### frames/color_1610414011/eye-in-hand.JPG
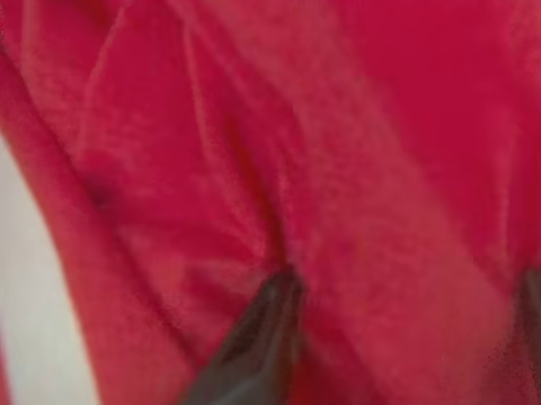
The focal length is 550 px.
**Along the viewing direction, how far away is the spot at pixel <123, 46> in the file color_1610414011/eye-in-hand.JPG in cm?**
about 11.4 cm

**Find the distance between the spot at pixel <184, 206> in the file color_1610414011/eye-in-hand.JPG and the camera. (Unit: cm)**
about 11.1 cm

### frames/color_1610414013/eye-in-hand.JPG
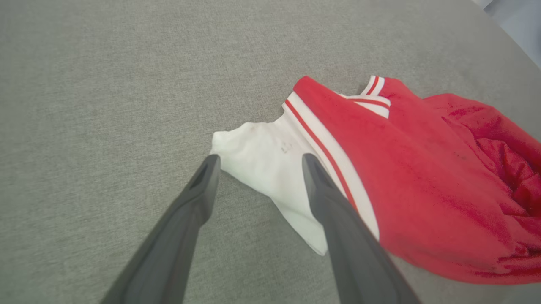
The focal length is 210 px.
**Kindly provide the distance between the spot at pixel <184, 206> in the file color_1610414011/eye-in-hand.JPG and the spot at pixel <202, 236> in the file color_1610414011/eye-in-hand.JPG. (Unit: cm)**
about 0.7 cm

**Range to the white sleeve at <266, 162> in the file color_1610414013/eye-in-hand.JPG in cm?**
about 15.0 cm

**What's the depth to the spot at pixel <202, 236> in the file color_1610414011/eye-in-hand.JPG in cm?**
about 10.9 cm

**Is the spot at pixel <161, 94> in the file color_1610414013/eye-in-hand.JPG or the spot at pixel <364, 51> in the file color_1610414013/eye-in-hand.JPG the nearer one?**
the spot at pixel <161, 94> in the file color_1610414013/eye-in-hand.JPG

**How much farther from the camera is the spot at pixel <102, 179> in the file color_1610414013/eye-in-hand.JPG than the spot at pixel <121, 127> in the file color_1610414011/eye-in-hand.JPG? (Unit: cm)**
3.5 cm

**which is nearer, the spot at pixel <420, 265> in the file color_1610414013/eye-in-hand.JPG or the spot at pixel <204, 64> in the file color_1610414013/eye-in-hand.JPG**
the spot at pixel <420, 265> in the file color_1610414013/eye-in-hand.JPG

